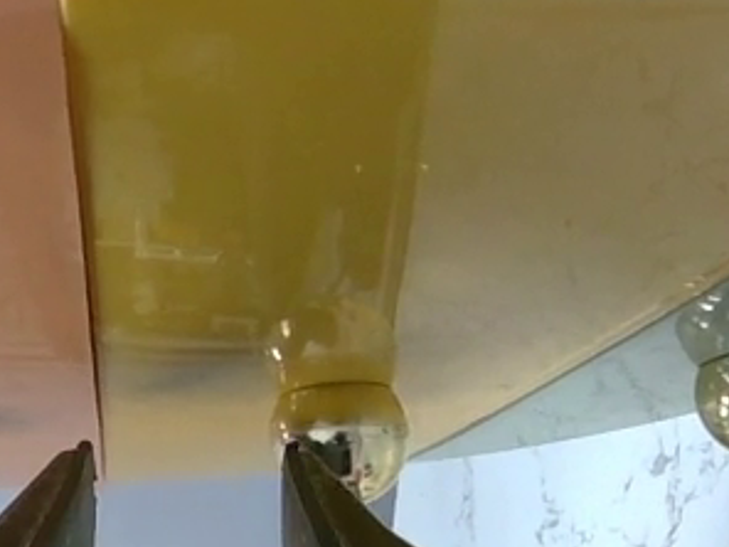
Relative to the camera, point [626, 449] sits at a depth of 34.0 centimeters.
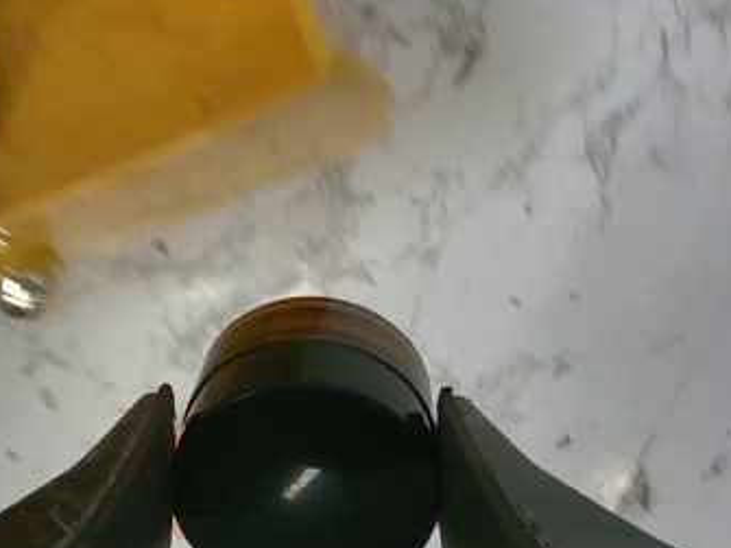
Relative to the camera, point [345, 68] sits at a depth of 19.4 centimeters.
